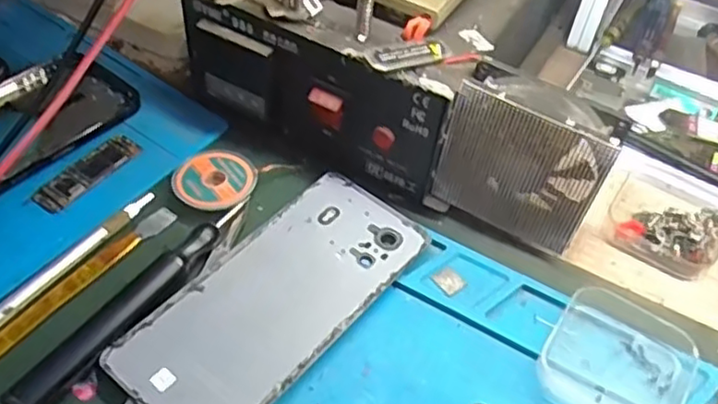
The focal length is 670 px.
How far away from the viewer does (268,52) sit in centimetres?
34.9

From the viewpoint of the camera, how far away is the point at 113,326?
0.306m

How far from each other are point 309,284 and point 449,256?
0.077 meters

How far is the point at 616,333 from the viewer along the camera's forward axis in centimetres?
32.7

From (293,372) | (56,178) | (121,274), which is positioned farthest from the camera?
(56,178)

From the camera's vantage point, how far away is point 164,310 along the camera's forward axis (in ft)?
1.037

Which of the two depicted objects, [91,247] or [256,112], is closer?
[91,247]

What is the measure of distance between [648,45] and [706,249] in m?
0.165

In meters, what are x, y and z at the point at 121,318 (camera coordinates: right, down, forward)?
(-0.110, 0.054, 0.308)

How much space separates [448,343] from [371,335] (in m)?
0.038

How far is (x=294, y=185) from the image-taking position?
1.258ft

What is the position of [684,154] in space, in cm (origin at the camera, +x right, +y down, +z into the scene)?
(20.7, -3.0, 42.3)

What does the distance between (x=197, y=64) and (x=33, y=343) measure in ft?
0.572

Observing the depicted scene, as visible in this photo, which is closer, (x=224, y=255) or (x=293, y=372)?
(x=293, y=372)

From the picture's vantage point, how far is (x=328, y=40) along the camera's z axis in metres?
0.333

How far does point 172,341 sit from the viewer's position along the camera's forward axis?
0.306m

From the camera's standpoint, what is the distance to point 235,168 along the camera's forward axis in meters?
0.373

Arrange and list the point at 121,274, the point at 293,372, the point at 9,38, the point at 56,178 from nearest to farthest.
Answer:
the point at 293,372, the point at 121,274, the point at 56,178, the point at 9,38

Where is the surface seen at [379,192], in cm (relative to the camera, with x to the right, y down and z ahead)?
(1.2, -0.6, 38.2)

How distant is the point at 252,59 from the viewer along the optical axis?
35.7cm

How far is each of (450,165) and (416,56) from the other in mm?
62

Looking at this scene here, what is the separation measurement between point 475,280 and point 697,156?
0.187 m
